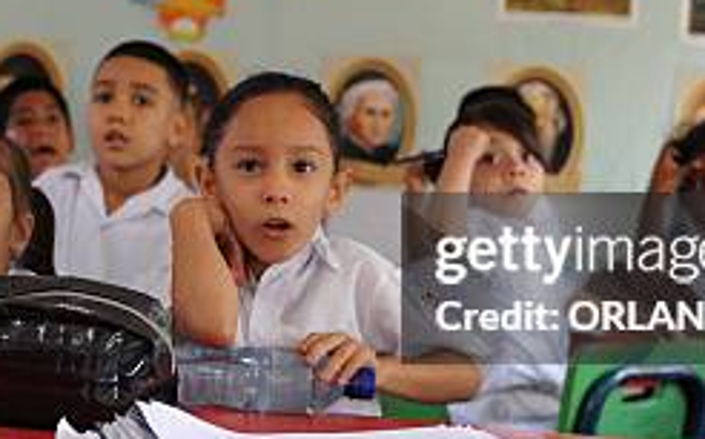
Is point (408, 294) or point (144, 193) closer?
point (408, 294)

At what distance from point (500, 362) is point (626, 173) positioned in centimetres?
194

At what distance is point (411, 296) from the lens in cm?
282

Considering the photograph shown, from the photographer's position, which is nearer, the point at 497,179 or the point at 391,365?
the point at 391,365

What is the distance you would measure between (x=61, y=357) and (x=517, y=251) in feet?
3.39

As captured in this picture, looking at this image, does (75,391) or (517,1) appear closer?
(75,391)

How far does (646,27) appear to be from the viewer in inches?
204

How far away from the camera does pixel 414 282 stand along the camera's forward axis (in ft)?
9.33

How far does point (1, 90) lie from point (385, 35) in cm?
91

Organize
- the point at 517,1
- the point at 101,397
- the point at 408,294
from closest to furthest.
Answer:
1. the point at 101,397
2. the point at 408,294
3. the point at 517,1

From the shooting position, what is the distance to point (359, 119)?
524 centimetres

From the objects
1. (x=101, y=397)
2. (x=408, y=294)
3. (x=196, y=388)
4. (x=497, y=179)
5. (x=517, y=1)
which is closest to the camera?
(x=101, y=397)

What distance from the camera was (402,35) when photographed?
5219 millimetres

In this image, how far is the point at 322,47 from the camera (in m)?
5.24

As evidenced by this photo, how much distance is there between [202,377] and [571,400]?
105 cm

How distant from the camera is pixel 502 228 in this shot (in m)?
3.36

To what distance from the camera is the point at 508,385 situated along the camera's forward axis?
3664mm

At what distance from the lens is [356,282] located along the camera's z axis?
289 cm

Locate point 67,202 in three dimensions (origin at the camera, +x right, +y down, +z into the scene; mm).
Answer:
(-561, -33, 4483)

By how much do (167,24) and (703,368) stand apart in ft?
7.28

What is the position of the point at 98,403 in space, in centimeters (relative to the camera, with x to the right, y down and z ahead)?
(-22, 16, 195)

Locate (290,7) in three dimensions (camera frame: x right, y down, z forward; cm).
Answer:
(-14, -49, 525)

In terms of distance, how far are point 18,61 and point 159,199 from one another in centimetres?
113
